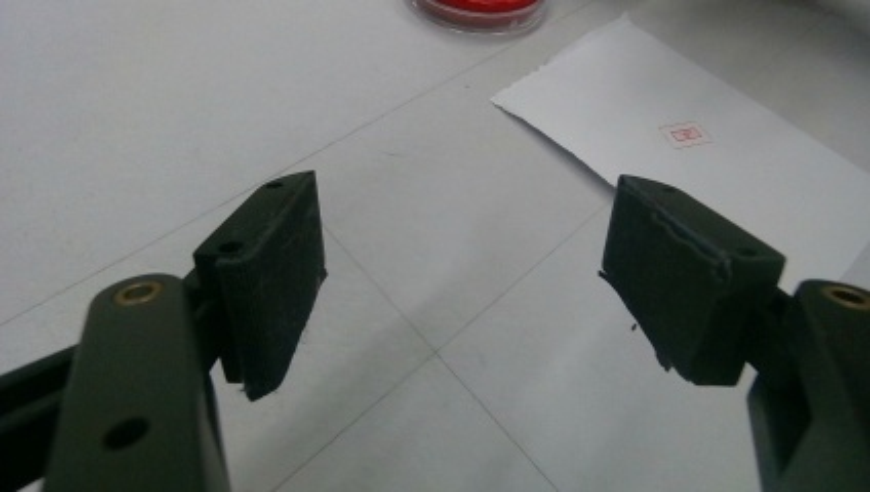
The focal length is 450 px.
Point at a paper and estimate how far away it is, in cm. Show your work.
Position in the image: (719, 144)
Opposite edges: (552, 59), (860, 253)
Apparent size = sqrt((860 - 552)**2 + (253 - 59)**2) = 364 px
True size ~ 15.2 cm
Distance = focal length * true size / apparent size = 450 * 15.2 / 364 = 18.8 cm
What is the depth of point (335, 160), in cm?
17.8
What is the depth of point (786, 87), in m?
0.23
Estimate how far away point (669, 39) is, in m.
0.24
